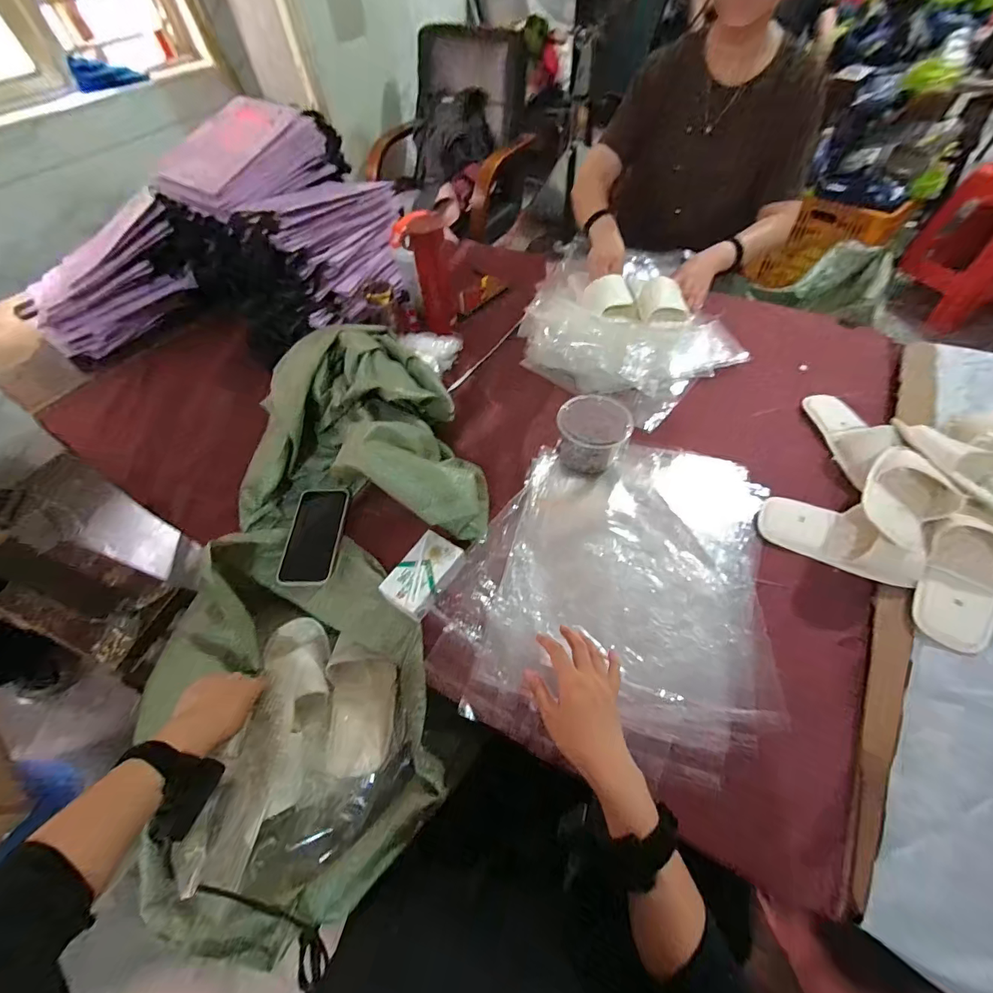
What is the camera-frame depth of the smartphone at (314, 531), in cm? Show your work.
Opposite edges: (328, 489), (301, 586)
Physical span across the view ≈ 15.8 cm
Span in pixels = √((328 − 301)² + (586 − 489)²) = 101 px
Focal length ≈ 430 px
Distance from the camera = focal length × physical span / span in pixels = 430 × 15.8 / 101 = 67.3 cm
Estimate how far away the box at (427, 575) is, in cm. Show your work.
Opposite edges: (447, 539), (396, 607)
Physical span across the view ≈ 11.9 cm
Span in pixels = √((447 − 396)² + (607 − 539)²) = 85 px
Distance from the camera = focal length × physical span / span in pixels = 430 × 11.9 / 85 = 60.2 cm
